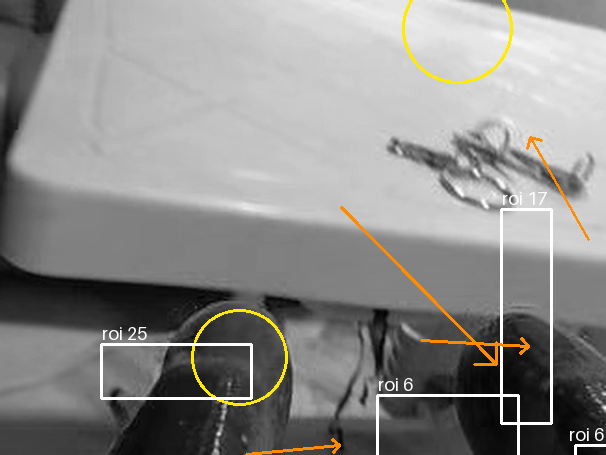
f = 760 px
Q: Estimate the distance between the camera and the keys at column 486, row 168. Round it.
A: Approx. 44 centimetres
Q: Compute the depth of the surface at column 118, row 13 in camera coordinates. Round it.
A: Approx. 58 centimetres
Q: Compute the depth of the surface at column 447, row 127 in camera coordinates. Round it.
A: Approx. 50 centimetres
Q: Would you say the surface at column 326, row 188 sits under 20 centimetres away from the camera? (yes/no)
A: No
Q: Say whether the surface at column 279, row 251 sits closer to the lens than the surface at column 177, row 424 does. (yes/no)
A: No
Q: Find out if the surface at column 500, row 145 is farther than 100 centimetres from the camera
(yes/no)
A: No
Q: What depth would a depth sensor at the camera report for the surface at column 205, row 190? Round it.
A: Approx. 33 centimetres
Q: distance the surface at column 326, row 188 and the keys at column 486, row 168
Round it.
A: Approx. 12 centimetres
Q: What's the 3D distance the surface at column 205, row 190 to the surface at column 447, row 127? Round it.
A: Approx. 22 centimetres
